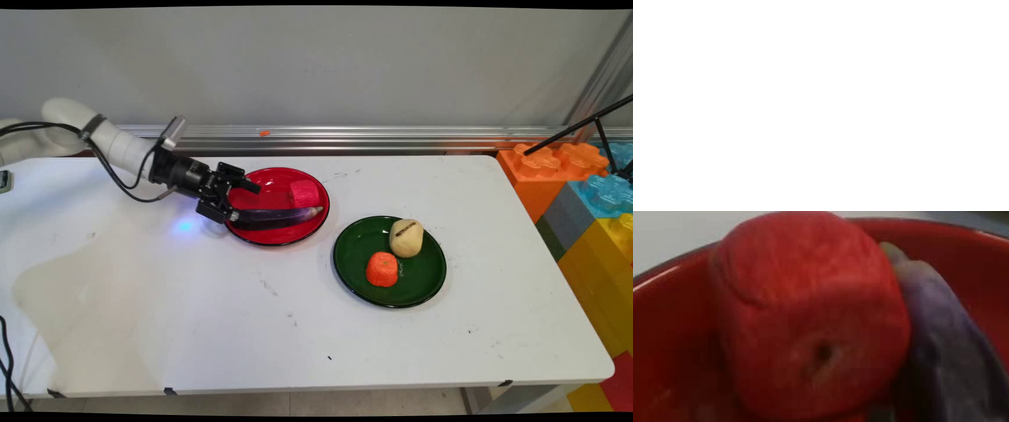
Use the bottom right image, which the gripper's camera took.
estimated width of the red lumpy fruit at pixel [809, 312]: 6.4 cm
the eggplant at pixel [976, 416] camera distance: 24.7 cm
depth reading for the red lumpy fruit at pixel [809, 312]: 25.1 cm
